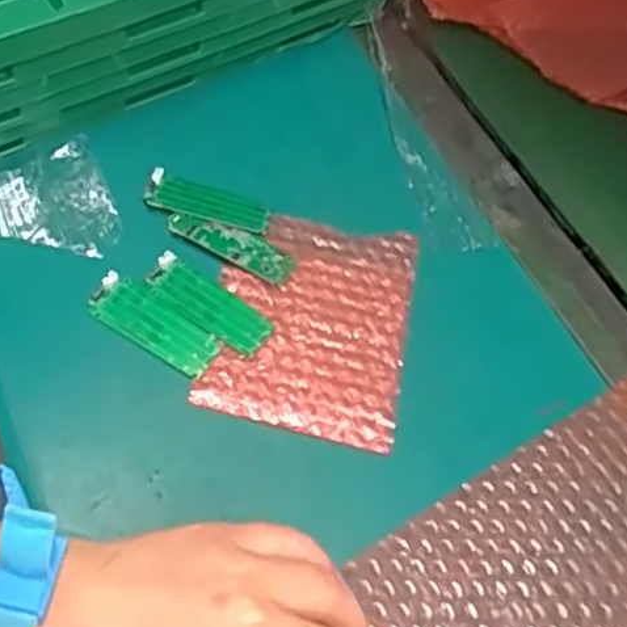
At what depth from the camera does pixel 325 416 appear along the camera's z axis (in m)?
0.427

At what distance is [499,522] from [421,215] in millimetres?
173

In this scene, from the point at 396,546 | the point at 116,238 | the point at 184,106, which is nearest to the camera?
the point at 396,546

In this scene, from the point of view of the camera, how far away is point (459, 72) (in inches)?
21.82

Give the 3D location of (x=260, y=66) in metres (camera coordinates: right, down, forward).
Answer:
(-0.035, -0.164, 0.531)

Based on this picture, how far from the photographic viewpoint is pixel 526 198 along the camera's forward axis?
515 millimetres

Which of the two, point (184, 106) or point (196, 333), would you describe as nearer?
point (196, 333)

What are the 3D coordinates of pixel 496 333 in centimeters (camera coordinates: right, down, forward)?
(9.6, 0.9, 46.3)

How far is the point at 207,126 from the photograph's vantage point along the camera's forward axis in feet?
1.622

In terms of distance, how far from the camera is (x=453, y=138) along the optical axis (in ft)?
1.729

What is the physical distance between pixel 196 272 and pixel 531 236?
0.198 meters

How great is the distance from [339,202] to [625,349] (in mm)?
172

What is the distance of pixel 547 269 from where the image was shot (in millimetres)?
490

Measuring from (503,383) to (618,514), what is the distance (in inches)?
3.05

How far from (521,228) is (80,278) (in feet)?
0.842

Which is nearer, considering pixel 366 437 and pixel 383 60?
pixel 366 437

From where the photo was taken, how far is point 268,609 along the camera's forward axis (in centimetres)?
30.9

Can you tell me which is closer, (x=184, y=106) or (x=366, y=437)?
(x=366, y=437)

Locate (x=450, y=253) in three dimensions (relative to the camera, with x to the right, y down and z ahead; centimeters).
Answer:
(7.7, -3.6, 48.2)

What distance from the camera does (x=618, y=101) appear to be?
0.549m

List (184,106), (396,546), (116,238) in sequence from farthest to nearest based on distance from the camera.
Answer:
(184,106)
(116,238)
(396,546)

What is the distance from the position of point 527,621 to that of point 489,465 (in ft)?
0.227

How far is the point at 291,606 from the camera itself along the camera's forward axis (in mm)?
318
